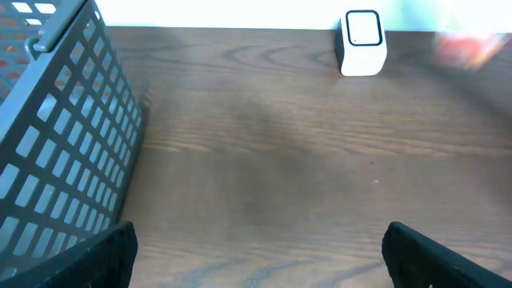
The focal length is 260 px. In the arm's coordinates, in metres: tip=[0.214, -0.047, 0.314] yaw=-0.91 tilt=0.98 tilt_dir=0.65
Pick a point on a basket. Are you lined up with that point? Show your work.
Basket: at (56, 152)
Going straight down, the gripper lands at: (251, 279)
Offset right in the image ≈ -0.196 m
Offset up in the image ≈ 0.099 m
Image right, in the arm's axes = (cos(yaw), sin(yaw)) = (cos(-0.91), sin(-0.91)) = (0.614, -0.790)
Image up, in the arm's axes = (-sin(yaw), cos(yaw)) = (0.790, 0.614)
Move = offset right × image right + offset up × image up = -0.196 × (0.614, -0.790) + 0.099 × (0.790, 0.614) = (-0.042, 0.216) m
New position = tip + move = (0.214, -0.047) + (-0.042, 0.216) = (0.172, 0.169) m
Distance to move = √((-0.042)² + 0.216²) = 0.220 m
Lined up (within 0.02 m)? 0.220 ≥ 0.02, so no
